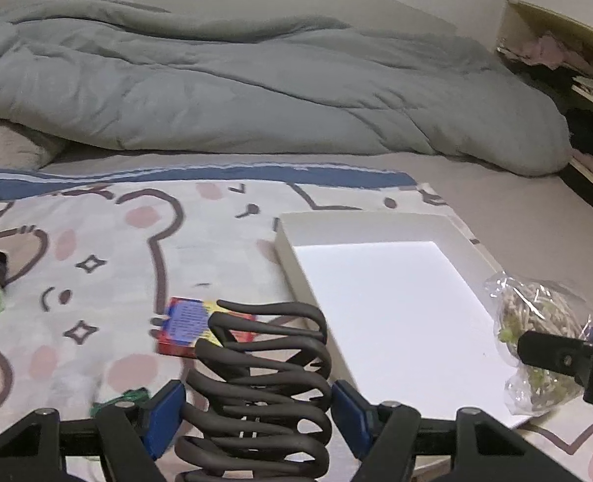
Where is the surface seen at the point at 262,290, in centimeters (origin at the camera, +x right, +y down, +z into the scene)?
(-3.8, 5.5, 40.5)

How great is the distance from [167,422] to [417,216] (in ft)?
1.59

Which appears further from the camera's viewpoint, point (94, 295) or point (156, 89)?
point (156, 89)

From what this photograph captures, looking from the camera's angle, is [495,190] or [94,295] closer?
[94,295]

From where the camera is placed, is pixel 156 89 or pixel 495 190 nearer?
pixel 156 89

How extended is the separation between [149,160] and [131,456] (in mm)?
642

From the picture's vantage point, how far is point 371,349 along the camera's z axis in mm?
365

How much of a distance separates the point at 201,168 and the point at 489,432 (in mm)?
579

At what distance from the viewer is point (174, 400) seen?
4.41 inches

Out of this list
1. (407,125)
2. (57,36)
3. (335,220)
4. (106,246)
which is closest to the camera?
(106,246)

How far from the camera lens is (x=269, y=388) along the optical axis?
126mm

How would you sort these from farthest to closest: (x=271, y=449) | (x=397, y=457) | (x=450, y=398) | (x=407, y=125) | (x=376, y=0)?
(x=376, y=0) > (x=407, y=125) > (x=450, y=398) > (x=271, y=449) > (x=397, y=457)

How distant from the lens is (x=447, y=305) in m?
0.45

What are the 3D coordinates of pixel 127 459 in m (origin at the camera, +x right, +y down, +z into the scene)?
(-0.036, 0.046, 0.062)

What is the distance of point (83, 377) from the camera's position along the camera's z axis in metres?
0.24

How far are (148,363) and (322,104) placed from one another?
0.63 metres

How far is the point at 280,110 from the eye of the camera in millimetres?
705

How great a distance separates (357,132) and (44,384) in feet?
2.40

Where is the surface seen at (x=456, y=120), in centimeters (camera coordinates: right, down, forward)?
(41.7, -32.5, 86.3)

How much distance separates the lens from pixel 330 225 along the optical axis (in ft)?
1.57

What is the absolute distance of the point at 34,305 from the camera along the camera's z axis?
1.054ft

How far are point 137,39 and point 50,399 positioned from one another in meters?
0.77

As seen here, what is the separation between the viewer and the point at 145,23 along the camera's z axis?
0.73 meters
